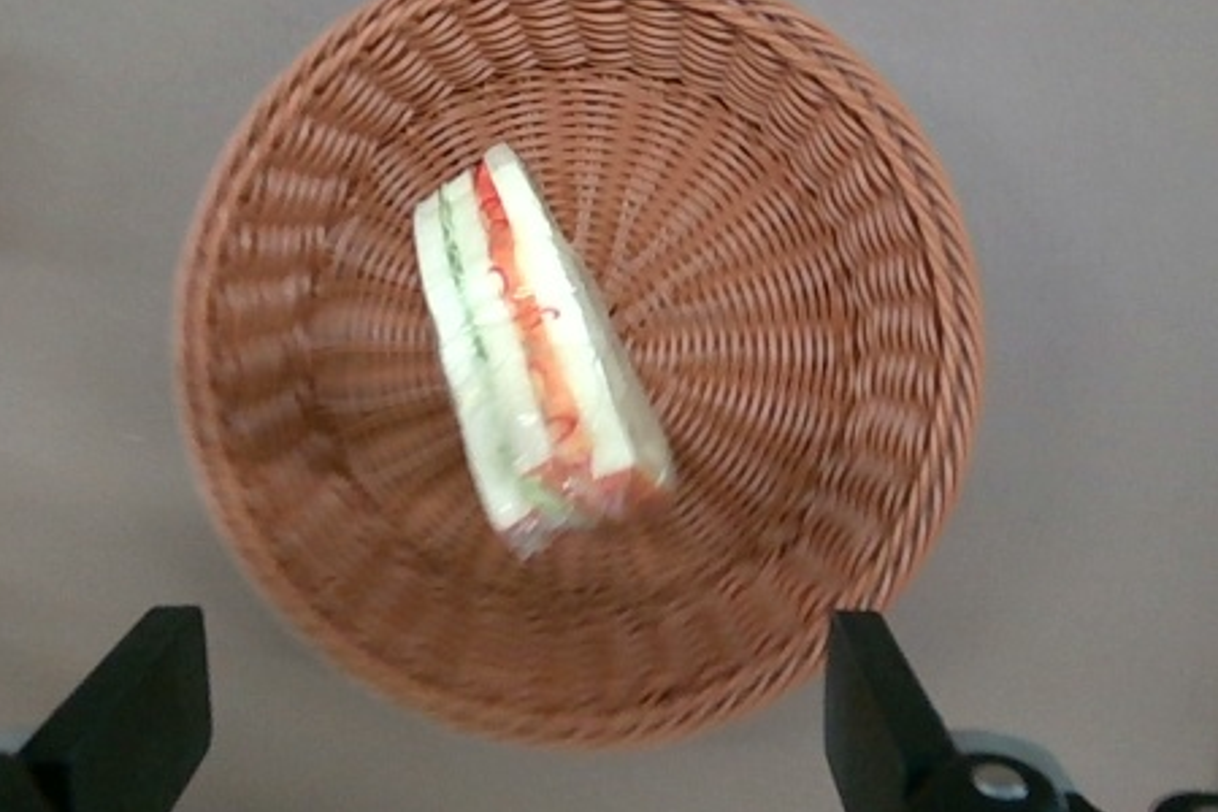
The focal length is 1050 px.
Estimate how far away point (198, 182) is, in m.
0.435
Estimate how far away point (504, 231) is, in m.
0.354
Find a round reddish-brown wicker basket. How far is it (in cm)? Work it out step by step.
Location: (748, 193)
Opposite edges: (179, 345), (978, 345)
Span in the image = 978 - 179 = 799 px
Actual span ≈ 28.7 cm
Distance = focal length * actual span / span in the image = 1050 * 28.7 / 799 = 37.7 cm
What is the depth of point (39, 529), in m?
0.446
